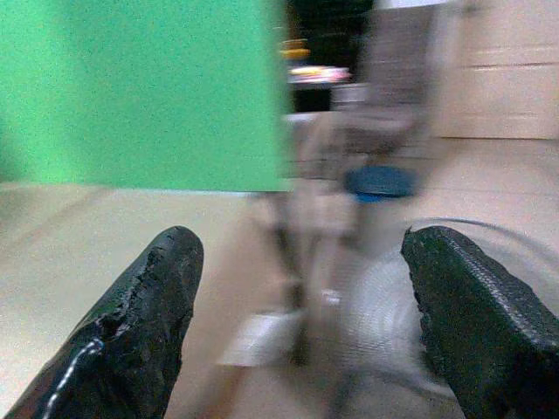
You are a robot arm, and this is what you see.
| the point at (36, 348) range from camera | 24.5 cm. |
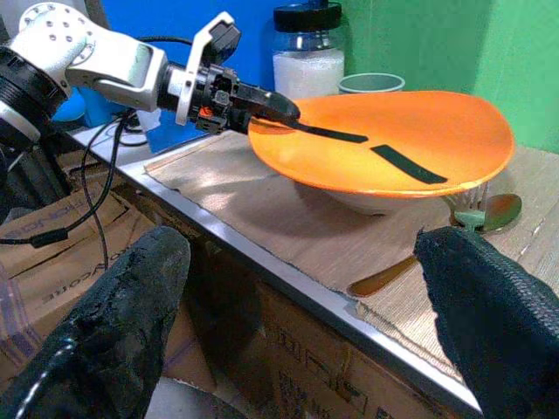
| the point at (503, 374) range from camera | 6.6 cm. |
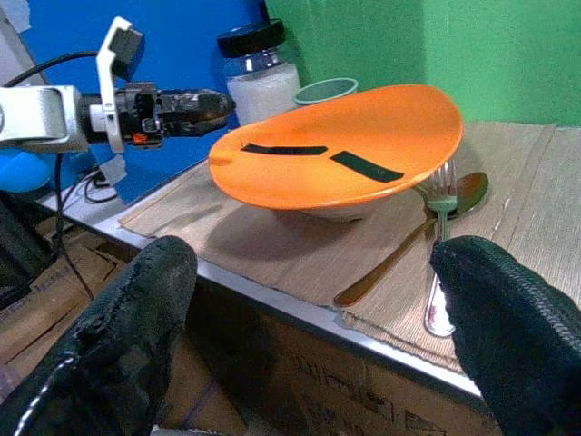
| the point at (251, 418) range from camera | 88.9 cm. |
